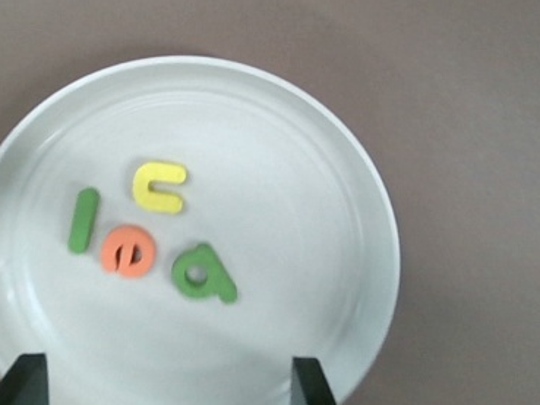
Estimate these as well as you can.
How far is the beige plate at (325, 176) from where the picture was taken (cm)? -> 26.7 cm
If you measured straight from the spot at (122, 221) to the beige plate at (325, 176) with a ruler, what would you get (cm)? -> 9.9 cm
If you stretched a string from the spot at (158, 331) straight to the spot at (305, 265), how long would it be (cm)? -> 8.1 cm
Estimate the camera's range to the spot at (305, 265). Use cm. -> 28.3 cm
